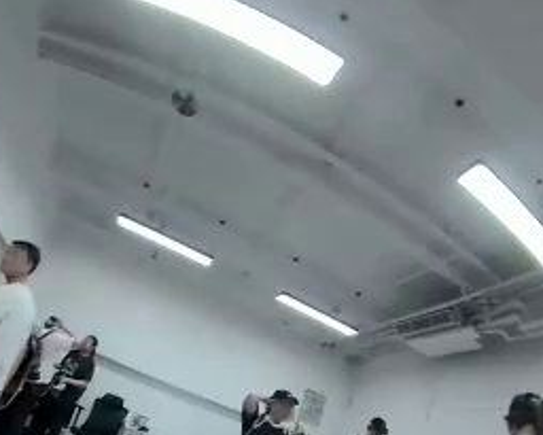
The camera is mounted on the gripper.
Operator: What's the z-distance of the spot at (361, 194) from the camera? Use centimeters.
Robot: 312.4 centimeters
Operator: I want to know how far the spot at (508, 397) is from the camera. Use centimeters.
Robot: 277.0 centimeters
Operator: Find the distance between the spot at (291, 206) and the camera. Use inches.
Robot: 139.1 inches
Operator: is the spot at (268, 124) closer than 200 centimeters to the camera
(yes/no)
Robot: no
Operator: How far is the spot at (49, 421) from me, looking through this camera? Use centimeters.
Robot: 272.6 centimeters
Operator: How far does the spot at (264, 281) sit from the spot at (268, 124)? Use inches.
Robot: 101.1 inches
